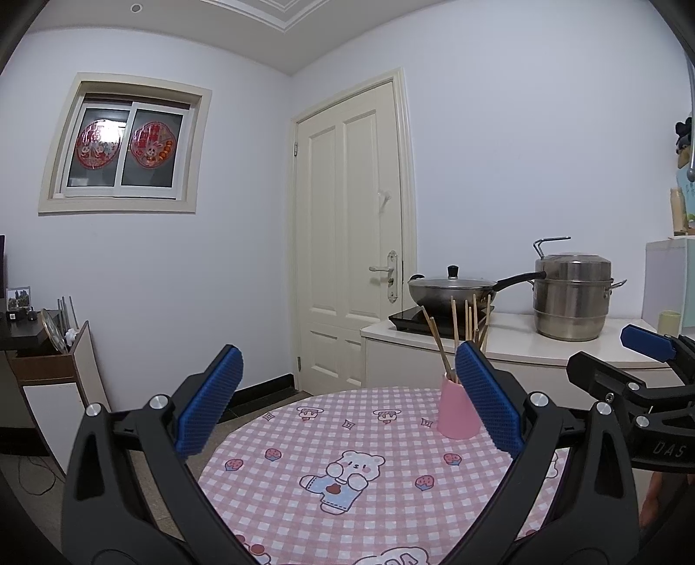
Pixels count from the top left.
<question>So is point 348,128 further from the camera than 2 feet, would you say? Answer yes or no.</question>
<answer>yes</answer>
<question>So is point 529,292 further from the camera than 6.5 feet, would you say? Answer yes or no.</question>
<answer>no</answer>
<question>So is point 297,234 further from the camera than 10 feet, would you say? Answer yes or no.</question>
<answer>no</answer>
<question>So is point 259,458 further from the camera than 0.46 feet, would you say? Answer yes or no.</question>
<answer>yes</answer>
